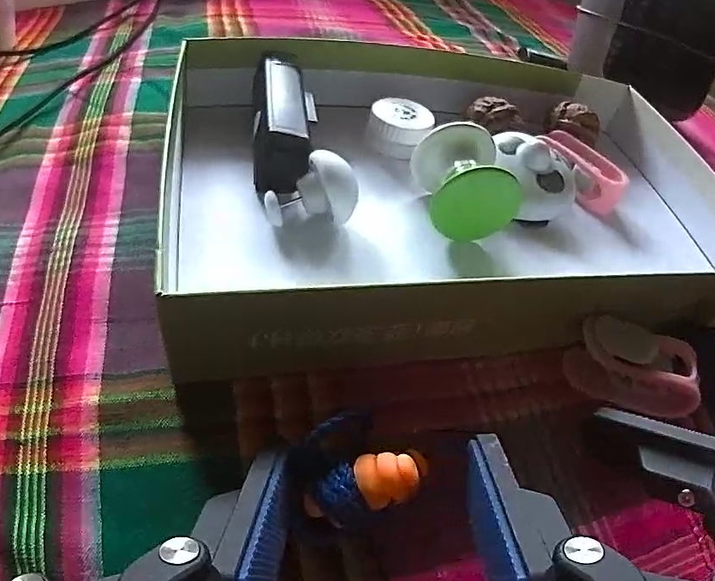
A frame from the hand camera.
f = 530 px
Give the depth of the pink clip at 598,175 relative to the camera. (Unit: meters) No need to be exact. Digits only.
Answer:
0.21
Camera distance of the shallow cardboard tray at 362,325 (meters)? No need to be exact. Digits only.
Answer:
0.13
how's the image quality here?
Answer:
a bit soft, with dark shadows up front
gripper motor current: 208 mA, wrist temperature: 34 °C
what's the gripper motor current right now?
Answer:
the gripper motor current is 208 mA.
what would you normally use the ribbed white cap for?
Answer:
it's normally used to close a bottle or jar.
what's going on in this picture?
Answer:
a gripper is reaching over a small blue and orange item on a colorful plaid cloth, in front of an open box holding assorted small objects.
